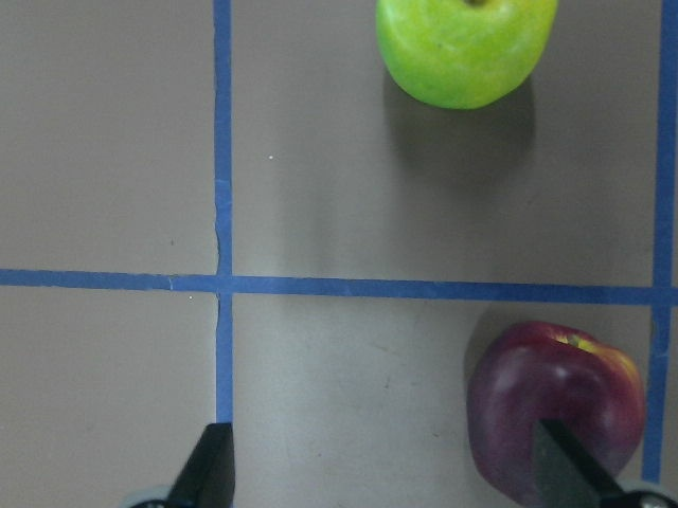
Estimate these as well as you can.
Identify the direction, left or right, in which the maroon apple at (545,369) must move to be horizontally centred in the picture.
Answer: left
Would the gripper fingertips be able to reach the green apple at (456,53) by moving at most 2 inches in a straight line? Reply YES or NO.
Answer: NO
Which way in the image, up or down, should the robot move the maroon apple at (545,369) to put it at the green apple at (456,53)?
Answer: up
